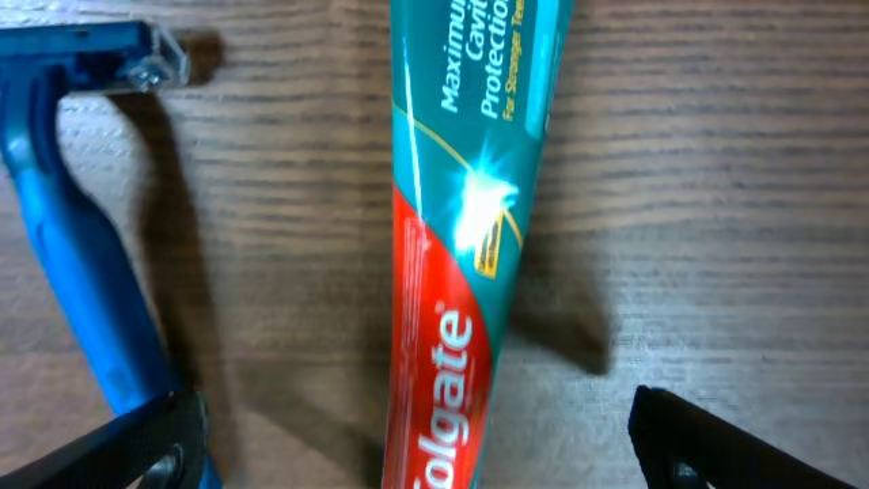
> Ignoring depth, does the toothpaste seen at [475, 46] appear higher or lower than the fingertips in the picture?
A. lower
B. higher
B. higher
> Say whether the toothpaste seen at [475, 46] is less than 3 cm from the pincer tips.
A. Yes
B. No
B. No
